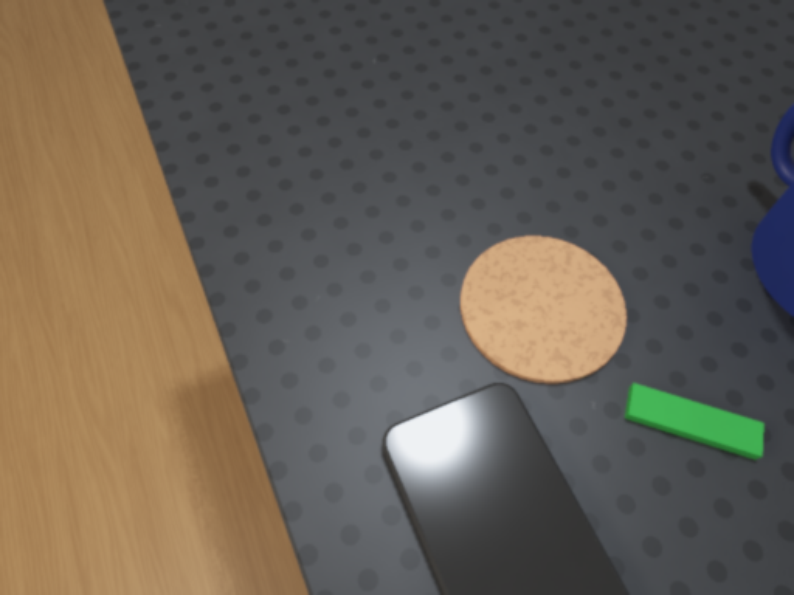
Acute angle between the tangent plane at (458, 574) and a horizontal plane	0 deg
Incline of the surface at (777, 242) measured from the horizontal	88 deg
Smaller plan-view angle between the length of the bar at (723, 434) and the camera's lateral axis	19 deg
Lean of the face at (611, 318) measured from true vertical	90 deg
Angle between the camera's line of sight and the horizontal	61 deg
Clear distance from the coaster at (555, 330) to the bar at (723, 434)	0.016 meters
